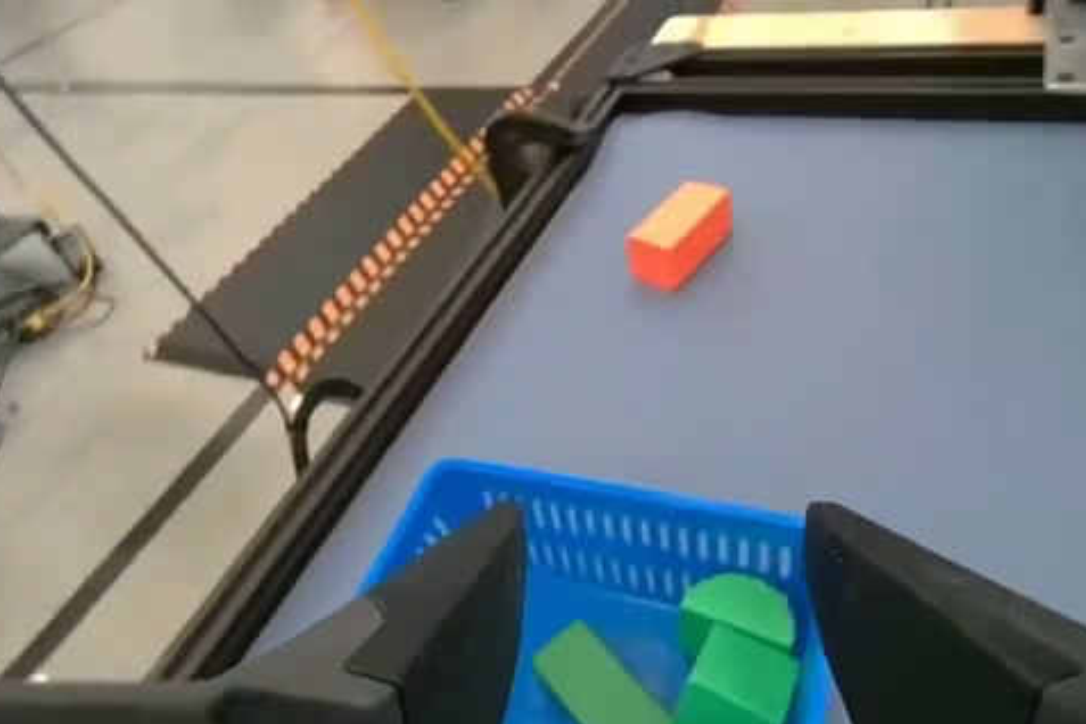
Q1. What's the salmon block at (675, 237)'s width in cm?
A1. 4cm.

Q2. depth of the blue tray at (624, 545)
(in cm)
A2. 27cm.

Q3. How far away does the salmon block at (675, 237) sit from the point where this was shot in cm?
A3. 40cm.

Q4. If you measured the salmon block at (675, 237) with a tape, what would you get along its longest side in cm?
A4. 7cm.

